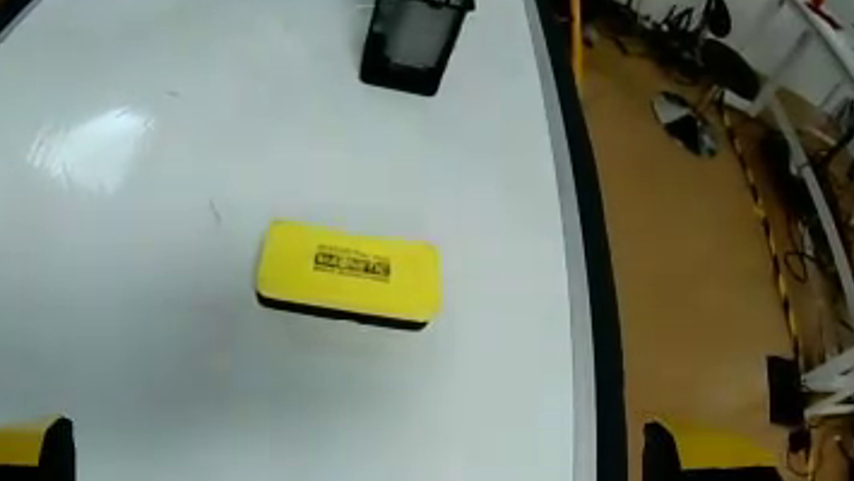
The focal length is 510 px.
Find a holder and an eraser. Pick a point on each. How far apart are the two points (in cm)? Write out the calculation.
Holder: pixel (417, 30), depth ≈ 38.8 cm
Eraser: pixel (347, 277), depth ≈ 29.7 cm
Gap in the image plane ≈ 19.2 cm
Depth gap = 38.8 − 29.7 = 9.1 cm
Total distance = √(gap in the image plane² + depth gap²) = √(19.2² + 9.1²) = 21.2 cm
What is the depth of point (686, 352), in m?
1.22
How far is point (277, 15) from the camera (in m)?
0.49
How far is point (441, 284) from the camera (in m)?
0.30
